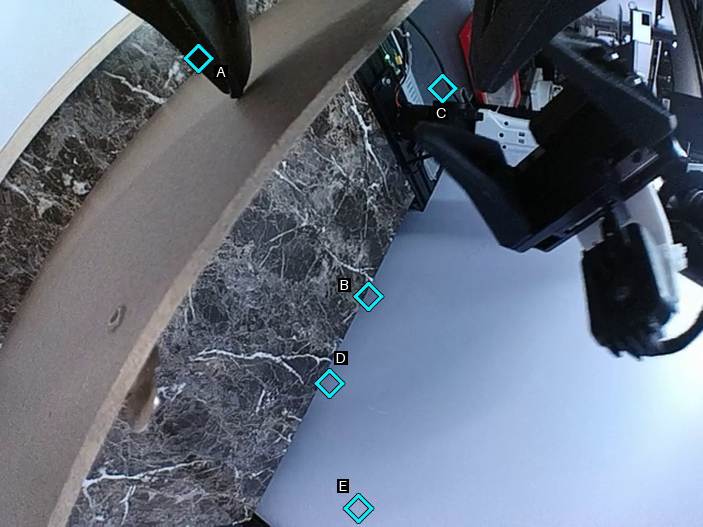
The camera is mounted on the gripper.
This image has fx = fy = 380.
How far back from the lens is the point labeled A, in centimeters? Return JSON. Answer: {"answer_cm": 7.1}
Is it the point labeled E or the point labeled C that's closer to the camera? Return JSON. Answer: {"answer": "point labeled E"}
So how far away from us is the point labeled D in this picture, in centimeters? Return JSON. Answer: {"answer_cm": 66.2}
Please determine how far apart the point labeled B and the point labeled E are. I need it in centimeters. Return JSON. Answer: {"answer_cm": 39.1}
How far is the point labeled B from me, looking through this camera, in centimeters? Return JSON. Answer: {"answer_cm": 71.3}
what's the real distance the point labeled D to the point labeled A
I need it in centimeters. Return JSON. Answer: {"answer_cm": 64.9}
